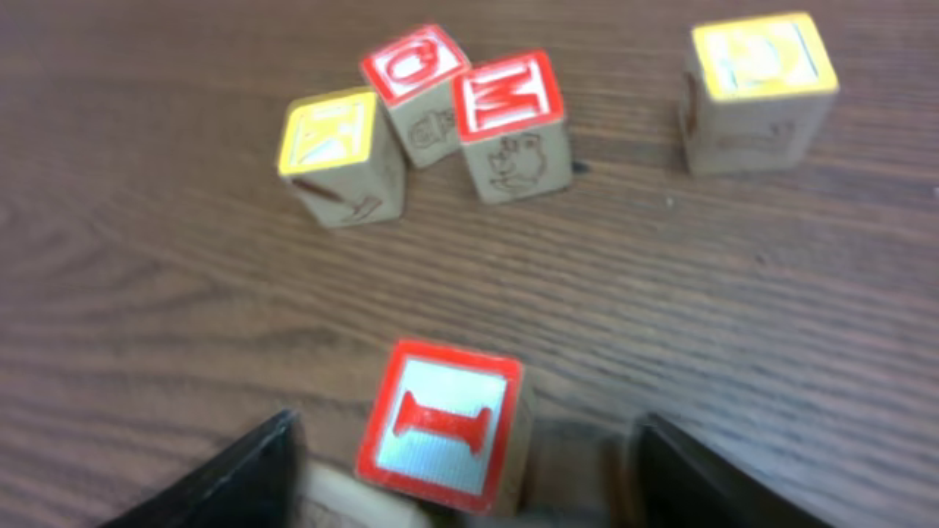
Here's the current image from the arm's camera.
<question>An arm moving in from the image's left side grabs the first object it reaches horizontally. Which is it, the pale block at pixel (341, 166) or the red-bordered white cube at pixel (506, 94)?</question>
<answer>The pale block</answer>
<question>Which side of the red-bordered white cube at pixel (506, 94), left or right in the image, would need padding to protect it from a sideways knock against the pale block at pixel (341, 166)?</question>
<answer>Left</answer>
